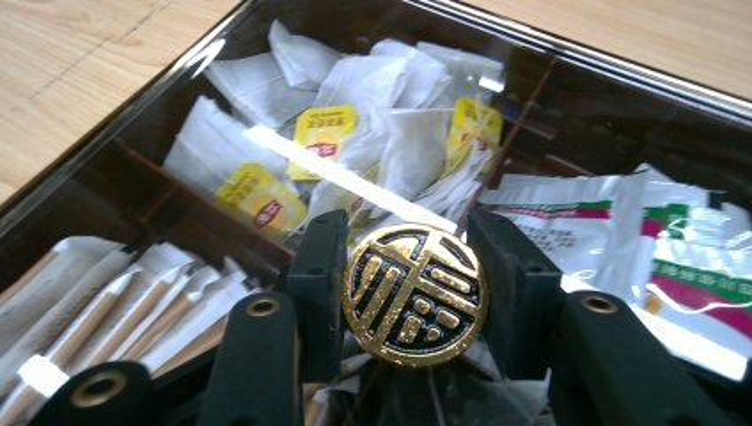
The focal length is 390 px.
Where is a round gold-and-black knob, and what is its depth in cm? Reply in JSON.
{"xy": [414, 295], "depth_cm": 8.5}
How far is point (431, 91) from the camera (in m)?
0.164
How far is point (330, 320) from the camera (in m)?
0.073
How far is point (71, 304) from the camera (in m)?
0.125
